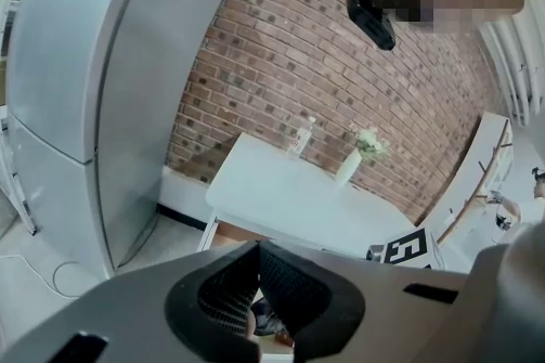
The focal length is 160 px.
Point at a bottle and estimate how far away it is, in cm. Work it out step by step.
Location: (305, 130)
Edges: (291, 157), (312, 117)
Size in pixels = sqrt((312 - 291)**2 + (157 - 117)**2) = 45 px
Actual size ~ 21.1 cm
Distance = focal length * actual size / size in pixels = 160 * 21.1 / 45 = 75.0 cm
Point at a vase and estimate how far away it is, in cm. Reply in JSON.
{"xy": [351, 163], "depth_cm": 74.0}
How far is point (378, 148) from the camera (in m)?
0.648
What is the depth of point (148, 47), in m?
0.334
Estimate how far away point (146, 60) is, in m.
0.356
